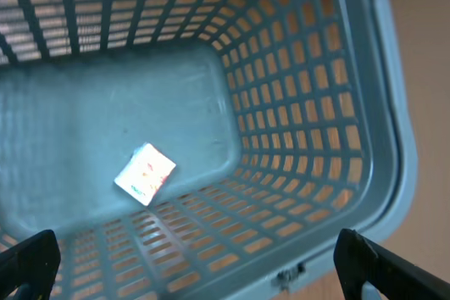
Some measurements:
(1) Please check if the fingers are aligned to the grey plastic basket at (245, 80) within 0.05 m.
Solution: nope
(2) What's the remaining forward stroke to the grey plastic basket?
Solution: 0.343 m
